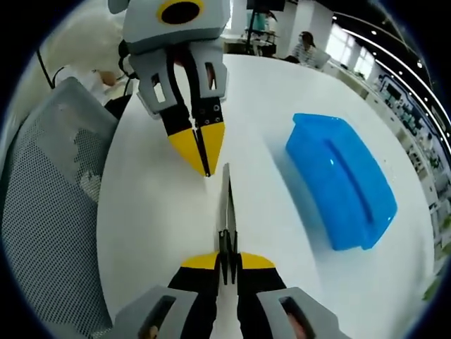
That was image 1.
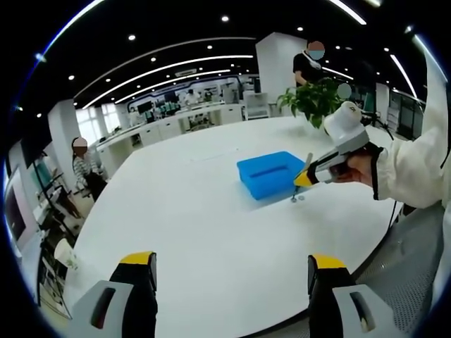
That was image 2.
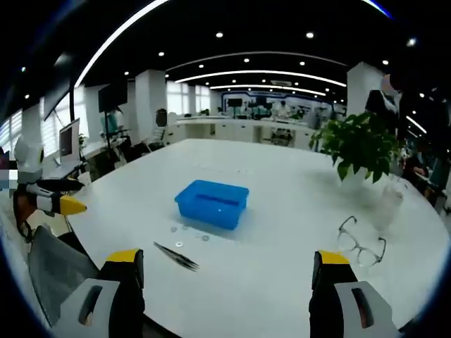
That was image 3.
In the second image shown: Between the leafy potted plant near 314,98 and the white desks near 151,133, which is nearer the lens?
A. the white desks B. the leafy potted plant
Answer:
B
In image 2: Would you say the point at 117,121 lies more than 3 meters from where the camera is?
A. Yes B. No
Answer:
A
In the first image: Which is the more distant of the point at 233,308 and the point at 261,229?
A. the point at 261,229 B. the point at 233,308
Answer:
A
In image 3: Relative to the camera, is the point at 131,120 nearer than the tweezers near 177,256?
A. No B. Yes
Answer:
A
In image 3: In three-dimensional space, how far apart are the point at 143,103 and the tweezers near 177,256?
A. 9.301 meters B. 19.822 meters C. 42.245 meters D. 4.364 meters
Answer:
D
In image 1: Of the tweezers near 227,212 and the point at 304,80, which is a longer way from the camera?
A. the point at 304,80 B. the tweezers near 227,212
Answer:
A
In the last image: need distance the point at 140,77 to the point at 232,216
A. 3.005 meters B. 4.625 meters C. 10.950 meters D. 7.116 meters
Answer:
B
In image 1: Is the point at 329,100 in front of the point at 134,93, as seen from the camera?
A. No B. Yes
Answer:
A
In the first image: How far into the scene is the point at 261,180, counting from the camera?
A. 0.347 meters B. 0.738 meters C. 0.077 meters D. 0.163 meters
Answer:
D
